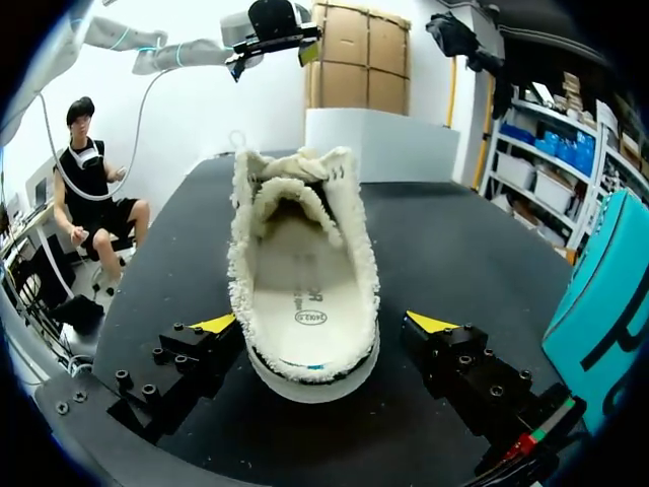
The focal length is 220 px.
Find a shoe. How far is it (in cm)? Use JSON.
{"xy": [302, 274], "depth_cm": 13.6}
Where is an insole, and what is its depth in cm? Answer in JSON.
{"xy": [307, 298], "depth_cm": 12.3}
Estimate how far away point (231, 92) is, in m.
1.094
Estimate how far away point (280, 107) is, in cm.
124.4
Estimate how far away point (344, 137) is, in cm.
40.3
